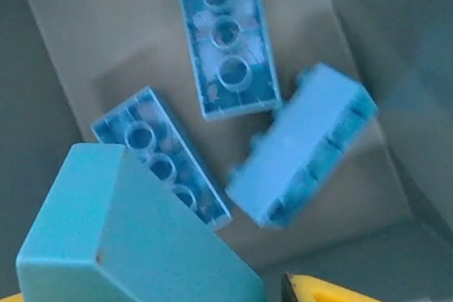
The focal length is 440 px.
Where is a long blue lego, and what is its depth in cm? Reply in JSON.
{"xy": [222, 3], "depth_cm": 17.8}
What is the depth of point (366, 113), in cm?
17.4
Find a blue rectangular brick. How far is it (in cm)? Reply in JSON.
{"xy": [144, 124], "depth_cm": 18.6}
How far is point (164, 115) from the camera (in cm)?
18.2
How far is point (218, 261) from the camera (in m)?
0.08
